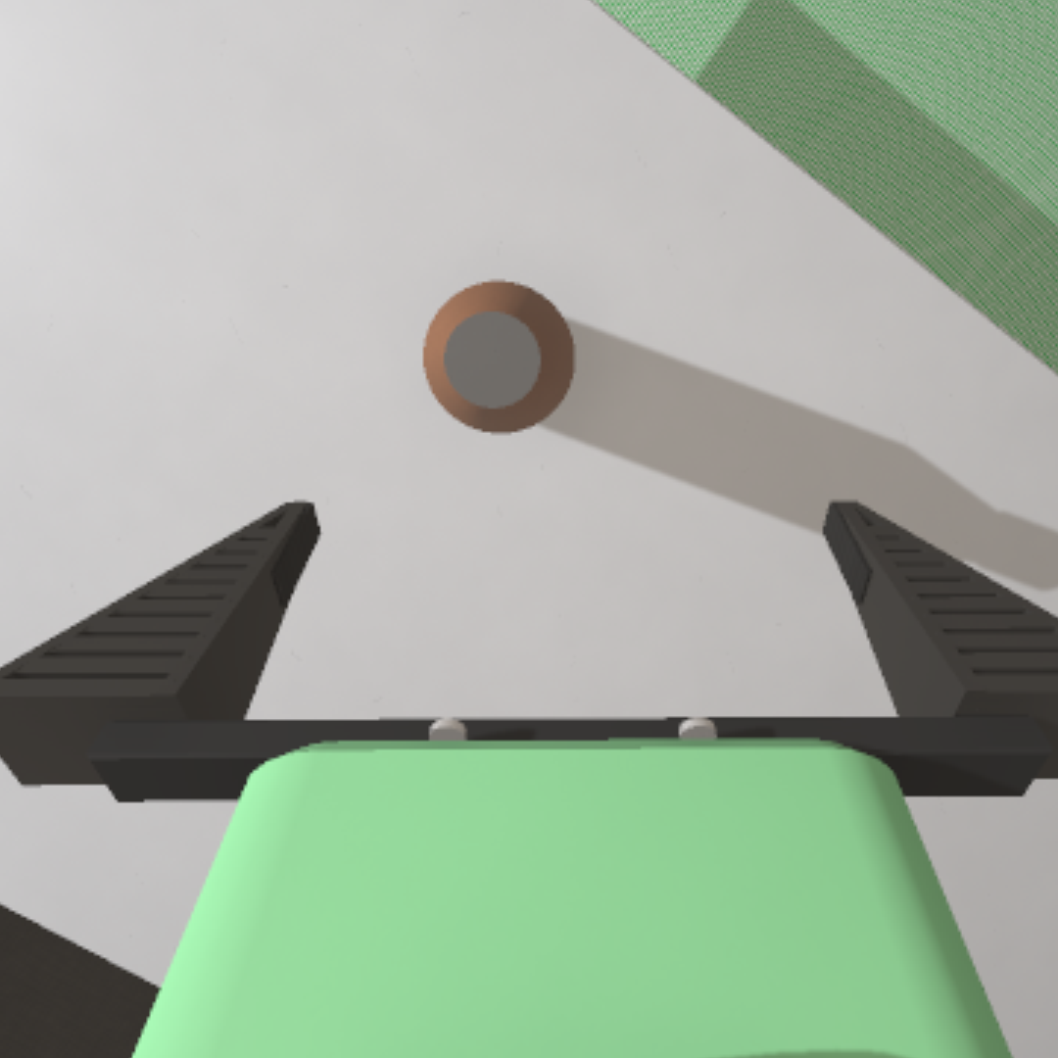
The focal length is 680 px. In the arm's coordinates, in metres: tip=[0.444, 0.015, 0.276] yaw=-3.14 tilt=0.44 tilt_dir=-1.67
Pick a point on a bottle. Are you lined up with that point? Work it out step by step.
Bottle: pixel (498, 357)
Where the gripper would land: (551, 418)
Error right in the picture ~ -0.020 m
Error up in the picture ~ 0.033 m
Picture right, in the arm's axes = (cos(yaw), sin(yaw)) = (cos(-3.14), sin(-3.14)) = (-1.000, -0.002)
Picture up, in the arm's axes = (-sin(yaw), cos(yaw)) = (0.002, -1.000)
Move = error right * picture right + error up * picture up = -0.020 * (-1.000, -0.002) + 0.033 * (0.002, -1.000) = (0.020, -0.033) m
Goal = tip + move = (0.444, 0.015) + (0.020, -0.033) = (0.464, -0.018) m
Distance to move = sqrt(0.020**2 + (-0.033)**2) = 0.039 m
Lined up (within 0.02 m)? 0.039 >= 0.02, so no
